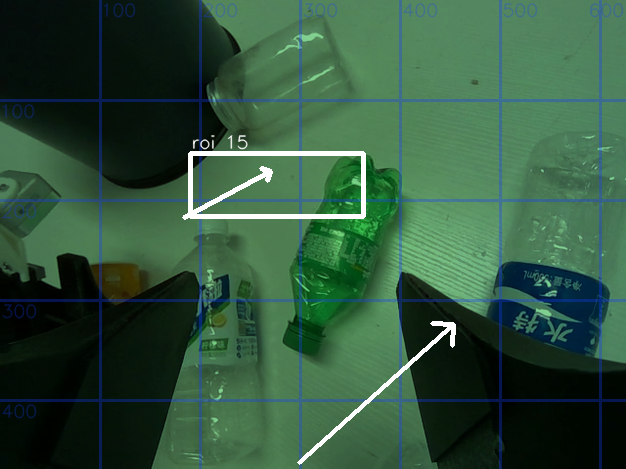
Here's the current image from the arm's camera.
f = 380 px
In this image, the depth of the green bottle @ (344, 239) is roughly 28.4 cm.
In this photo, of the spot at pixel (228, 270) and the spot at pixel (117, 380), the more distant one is the spot at pixel (228, 270).
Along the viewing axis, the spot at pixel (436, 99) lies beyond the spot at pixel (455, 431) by 25.7 cm.
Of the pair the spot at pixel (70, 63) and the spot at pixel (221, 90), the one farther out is the spot at pixel (221, 90).
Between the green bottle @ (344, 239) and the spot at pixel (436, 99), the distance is 17.0 cm.
